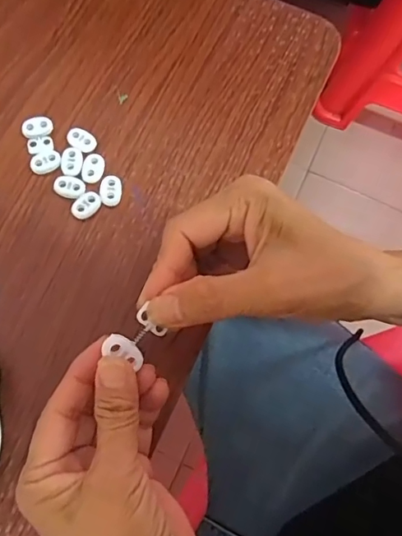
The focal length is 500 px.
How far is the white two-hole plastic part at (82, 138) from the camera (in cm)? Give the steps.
Endpoints: (67, 133), (96, 147)
True size ≈ 2.4 cm
Size in pixels = √((96 − 67)² + (147 − 133)²) = 32 px
Distance = focal length × true size ÷ size in pixels = 500 × 2.4 ÷ 32 = 37.5 cm
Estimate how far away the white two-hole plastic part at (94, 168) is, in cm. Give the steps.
Endpoints: (93, 153), (93, 183)
True size ≈ 2.2 cm
Size in pixels = 183 − 153 = 30 px
Distance = focal length × true size ÷ size in pixels = 500 × 2.2 ÷ 30 = 36.7 cm
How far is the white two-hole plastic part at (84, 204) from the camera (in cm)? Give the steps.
Endpoints: (75, 217), (98, 194)
True size ≈ 2.3 cm
Size in pixels = √((98 − 75)² + (217 − 194)²) = 33 px
Distance = focal length × true size ÷ size in pixels = 500 × 2.3 ÷ 33 = 34.8 cm
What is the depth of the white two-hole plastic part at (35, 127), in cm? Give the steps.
Endpoints: (21, 129), (53, 124)
True size ≈ 2.4 cm
Size in pixels = √((53 − 21)² + (129 − 124)²) = 32 px
Distance = focal length × true size ÷ size in pixels = 500 × 2.4 ÷ 32 = 37.5 cm
